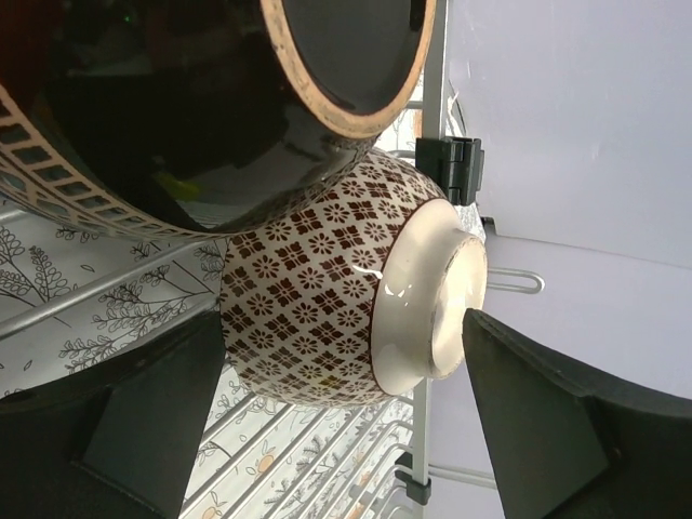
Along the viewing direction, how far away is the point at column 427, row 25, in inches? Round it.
3 inches

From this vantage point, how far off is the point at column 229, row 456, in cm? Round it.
23 centimetres

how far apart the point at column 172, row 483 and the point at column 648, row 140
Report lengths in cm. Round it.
40 centimetres

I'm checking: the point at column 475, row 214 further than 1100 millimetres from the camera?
Nope

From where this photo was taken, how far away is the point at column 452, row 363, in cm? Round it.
15 centimetres

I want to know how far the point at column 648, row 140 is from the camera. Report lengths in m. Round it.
0.34 metres

